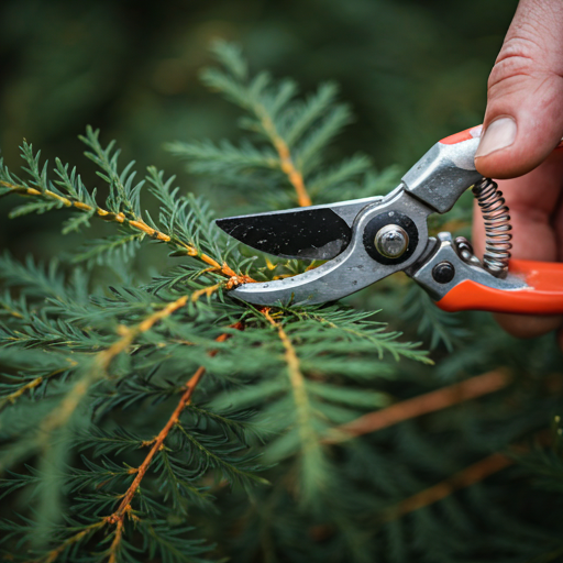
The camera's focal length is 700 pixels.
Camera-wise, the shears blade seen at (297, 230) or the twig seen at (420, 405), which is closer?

the shears blade

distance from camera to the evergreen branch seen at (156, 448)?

19.9 cm

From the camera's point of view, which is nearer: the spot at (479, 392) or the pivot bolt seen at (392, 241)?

the pivot bolt seen at (392, 241)

